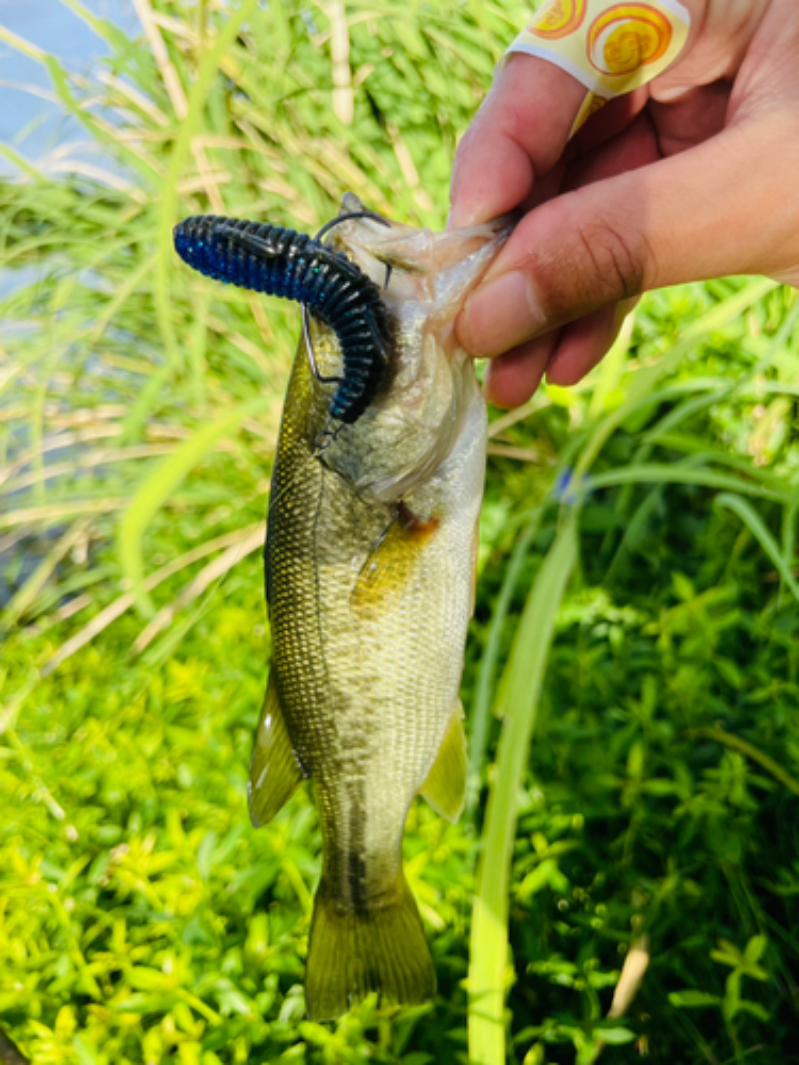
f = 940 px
Tell me the distance from the viewpoint to the black soft plastic worm lure seen at column 303, row 286. Measure in centimetres. A rough figure will do. -> 18
